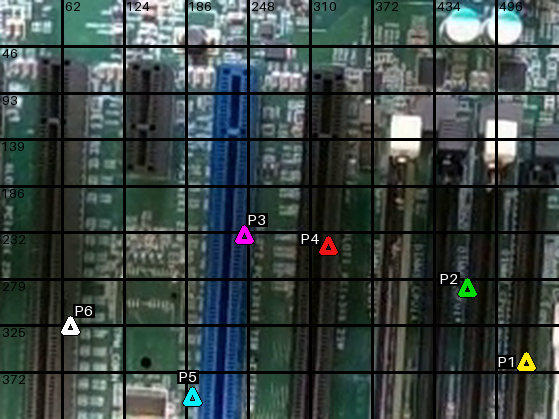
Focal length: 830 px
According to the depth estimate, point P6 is 19.7 cm from the camera.
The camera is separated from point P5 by 19.7 cm.
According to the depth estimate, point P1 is 18.4 cm from the camera.
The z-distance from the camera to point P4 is 18.8 cm.
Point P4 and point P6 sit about 6.4 cm from each other.
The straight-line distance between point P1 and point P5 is 7.9 cm.
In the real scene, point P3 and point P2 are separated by 5.3 cm, point to point.
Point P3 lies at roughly 18.8 cm from the camera.
